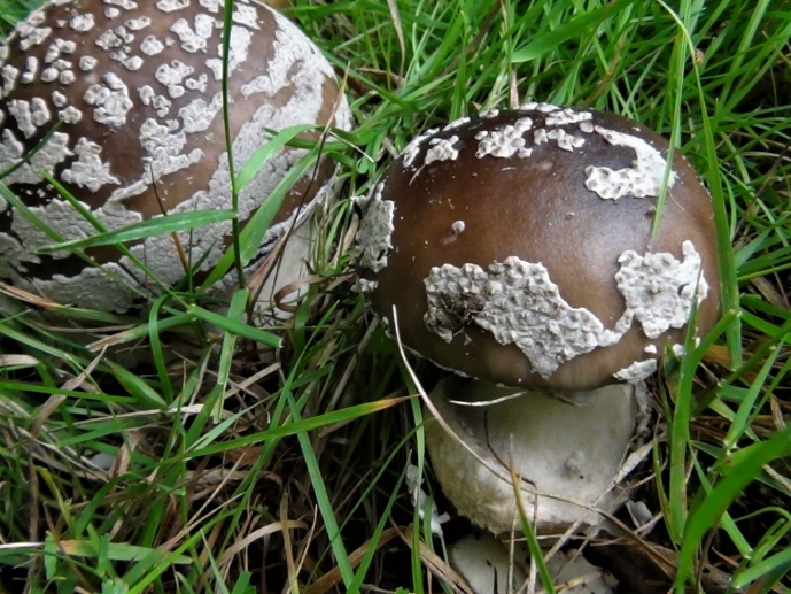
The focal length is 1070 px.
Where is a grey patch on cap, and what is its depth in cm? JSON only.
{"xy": [513, 311], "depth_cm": 19.7}
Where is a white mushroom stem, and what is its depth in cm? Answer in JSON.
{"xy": [532, 449], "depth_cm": 22.8}
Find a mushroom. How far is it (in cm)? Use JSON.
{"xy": [540, 297], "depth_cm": 19.5}
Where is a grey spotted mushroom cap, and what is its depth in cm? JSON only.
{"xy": [141, 130], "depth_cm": 23.3}
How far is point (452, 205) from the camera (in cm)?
20.5
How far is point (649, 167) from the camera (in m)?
0.205
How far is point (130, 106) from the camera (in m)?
0.234
